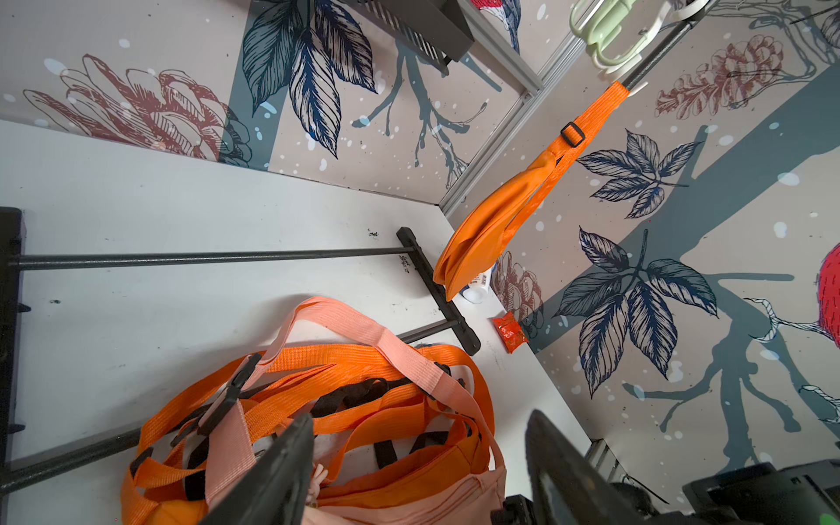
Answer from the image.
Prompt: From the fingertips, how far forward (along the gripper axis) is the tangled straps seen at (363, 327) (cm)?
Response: Approx. 29.3cm.

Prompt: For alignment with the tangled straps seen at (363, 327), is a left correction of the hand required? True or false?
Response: True.

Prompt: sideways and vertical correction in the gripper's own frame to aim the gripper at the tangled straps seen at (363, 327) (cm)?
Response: 8.2cm to the left, 20.5cm down.

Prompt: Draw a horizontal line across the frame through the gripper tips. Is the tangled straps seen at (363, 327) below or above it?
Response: Above.

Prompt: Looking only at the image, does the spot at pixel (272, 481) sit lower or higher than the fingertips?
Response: Lower.

